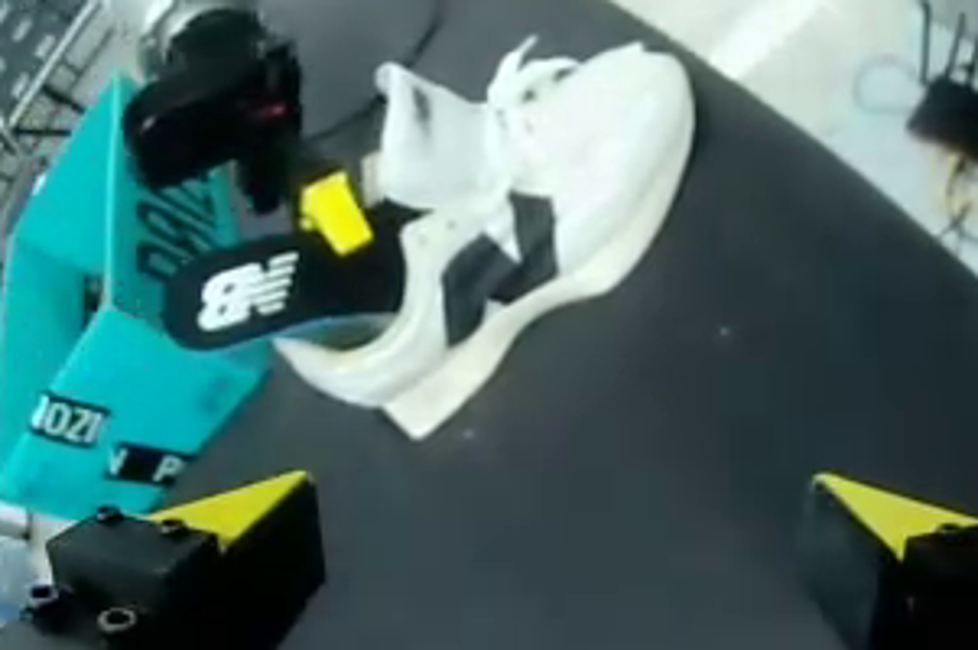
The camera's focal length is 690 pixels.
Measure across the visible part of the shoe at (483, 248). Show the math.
True size ≈ 25.1 cm
Endpoints: (411, 434), (557, 59)
Apparent size = √((557 - 411)² + (434 - 59)²) = 402 px
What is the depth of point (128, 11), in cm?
38.2
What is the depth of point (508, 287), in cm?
38.4
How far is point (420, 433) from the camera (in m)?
0.418
